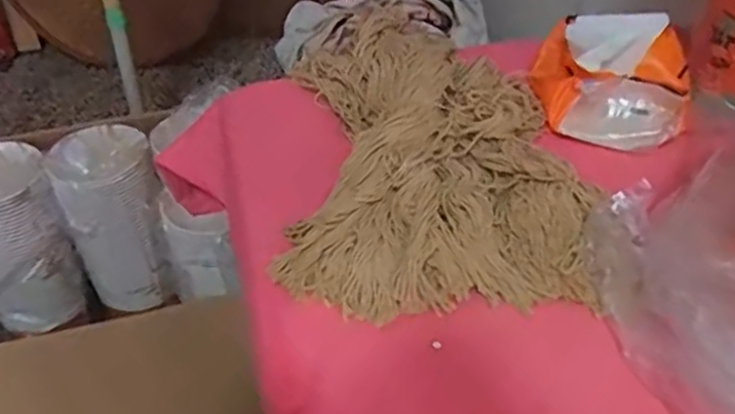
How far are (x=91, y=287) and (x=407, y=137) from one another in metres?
0.867

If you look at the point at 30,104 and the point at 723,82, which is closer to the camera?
the point at 723,82

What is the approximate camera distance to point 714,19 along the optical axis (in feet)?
2.028

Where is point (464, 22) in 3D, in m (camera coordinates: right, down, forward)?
(0.166, -0.317, 1.164)

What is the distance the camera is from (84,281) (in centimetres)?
116.9

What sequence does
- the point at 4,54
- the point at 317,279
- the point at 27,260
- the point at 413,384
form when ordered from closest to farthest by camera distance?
the point at 413,384 < the point at 317,279 < the point at 27,260 < the point at 4,54

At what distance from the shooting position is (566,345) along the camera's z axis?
1.414ft

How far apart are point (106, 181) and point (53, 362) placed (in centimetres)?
32.9

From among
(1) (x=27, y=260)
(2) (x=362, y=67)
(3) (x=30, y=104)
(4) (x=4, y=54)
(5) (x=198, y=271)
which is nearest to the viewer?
(2) (x=362, y=67)

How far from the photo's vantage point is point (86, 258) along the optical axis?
1148 millimetres

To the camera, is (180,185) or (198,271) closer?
(180,185)

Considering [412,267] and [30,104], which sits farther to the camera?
[30,104]

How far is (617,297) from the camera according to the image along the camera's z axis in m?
0.438

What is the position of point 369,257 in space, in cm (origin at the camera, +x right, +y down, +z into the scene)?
(0.1, 3.5, 46.2)

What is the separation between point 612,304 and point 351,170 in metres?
0.204

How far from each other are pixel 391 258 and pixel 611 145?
9.93 inches

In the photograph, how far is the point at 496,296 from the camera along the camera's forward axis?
1.490ft

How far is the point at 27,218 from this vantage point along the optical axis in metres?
1.066

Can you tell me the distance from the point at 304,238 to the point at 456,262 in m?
0.109

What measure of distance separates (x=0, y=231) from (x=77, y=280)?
15.6cm

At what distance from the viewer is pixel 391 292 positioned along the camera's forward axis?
17.87 inches

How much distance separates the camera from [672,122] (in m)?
0.580

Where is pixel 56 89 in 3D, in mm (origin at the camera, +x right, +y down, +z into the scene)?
(-1000, -377, 2139)
